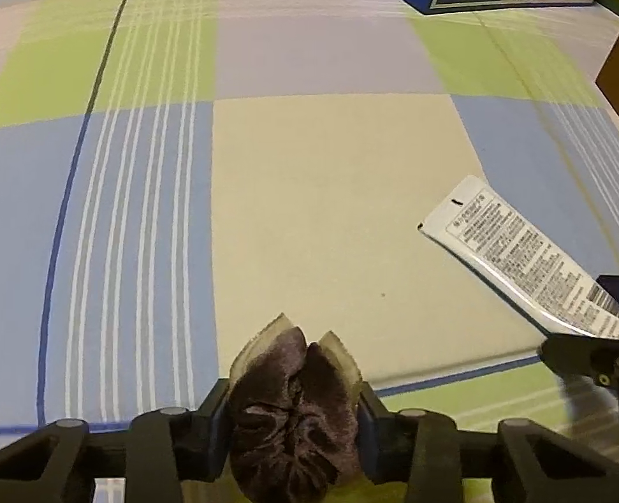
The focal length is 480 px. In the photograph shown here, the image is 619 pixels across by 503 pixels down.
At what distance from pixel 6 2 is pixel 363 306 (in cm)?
38.9

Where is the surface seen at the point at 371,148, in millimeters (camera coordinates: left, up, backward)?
(-32, 54, -247)

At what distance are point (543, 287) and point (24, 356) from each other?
231 millimetres

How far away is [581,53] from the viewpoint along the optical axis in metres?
0.35

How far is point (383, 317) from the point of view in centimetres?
19.5

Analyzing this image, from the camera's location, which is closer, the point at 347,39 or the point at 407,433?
the point at 407,433

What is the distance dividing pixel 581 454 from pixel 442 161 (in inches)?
7.66

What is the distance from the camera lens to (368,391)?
13.1 cm

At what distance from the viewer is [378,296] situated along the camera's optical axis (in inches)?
7.86

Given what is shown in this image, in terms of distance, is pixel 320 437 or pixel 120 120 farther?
pixel 120 120

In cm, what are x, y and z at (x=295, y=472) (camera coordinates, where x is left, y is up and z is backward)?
(0.4, -6.2, -12.5)

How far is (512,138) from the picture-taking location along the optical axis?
0.27 meters

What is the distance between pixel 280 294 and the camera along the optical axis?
0.20m

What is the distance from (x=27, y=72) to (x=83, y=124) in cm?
8.0

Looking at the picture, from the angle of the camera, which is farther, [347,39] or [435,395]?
[347,39]

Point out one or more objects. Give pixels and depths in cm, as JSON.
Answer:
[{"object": "tube", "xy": [517, 255], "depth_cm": 21.9}, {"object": "dark brown velvet scrunchie", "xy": [294, 419], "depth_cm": 12.7}]

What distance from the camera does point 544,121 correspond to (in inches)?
11.20

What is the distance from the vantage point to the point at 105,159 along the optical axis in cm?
22.4
